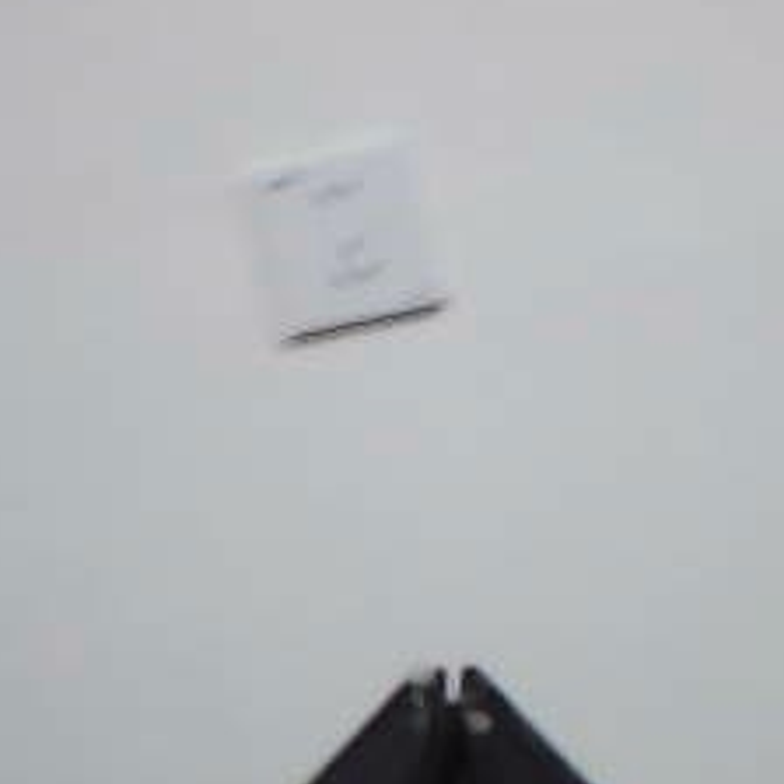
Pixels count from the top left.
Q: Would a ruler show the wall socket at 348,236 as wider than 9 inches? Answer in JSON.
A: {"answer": false}
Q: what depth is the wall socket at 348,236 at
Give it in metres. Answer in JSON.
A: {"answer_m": 0.858}
